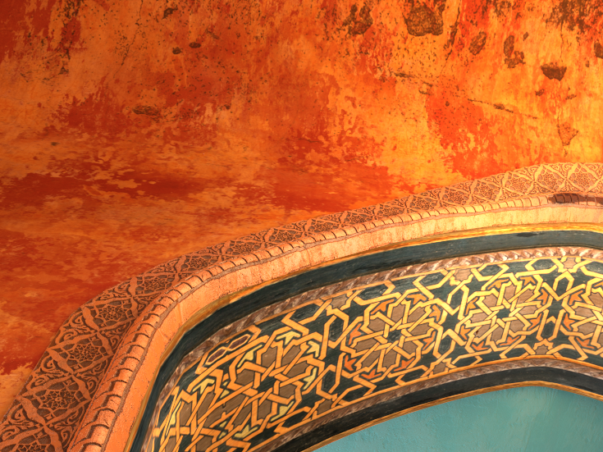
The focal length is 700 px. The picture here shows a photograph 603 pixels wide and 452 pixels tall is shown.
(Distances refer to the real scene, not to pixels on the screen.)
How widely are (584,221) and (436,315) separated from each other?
0.93 meters

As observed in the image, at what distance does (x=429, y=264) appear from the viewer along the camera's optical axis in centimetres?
330

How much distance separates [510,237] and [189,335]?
169 cm

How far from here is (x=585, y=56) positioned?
3.88 metres

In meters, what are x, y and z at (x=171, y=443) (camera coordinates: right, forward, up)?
(-0.43, 2.59, -0.76)

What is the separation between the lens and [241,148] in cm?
364

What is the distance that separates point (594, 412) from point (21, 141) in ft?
11.4

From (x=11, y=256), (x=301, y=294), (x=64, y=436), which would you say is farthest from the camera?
(x=301, y=294)

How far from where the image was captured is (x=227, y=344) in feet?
9.07

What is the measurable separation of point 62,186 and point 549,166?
2268 mm

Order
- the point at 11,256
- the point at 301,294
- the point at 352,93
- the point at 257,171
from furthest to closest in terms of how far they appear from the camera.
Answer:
the point at 352,93 → the point at 257,171 → the point at 301,294 → the point at 11,256

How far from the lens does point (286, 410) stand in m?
3.23

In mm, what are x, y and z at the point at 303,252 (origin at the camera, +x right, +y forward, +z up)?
(13, 2816, -103)

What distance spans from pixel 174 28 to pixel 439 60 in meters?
1.37

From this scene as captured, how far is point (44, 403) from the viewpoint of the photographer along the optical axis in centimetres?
205

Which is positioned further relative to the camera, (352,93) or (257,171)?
(352,93)

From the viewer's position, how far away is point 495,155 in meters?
3.70

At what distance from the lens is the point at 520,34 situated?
389 centimetres

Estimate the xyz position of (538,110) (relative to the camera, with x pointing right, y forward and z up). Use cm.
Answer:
(131, 385, 67)

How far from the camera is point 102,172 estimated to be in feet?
11.1

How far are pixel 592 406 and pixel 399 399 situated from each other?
144 centimetres

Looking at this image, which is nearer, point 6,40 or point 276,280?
point 276,280

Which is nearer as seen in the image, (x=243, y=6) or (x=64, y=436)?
(x=64, y=436)
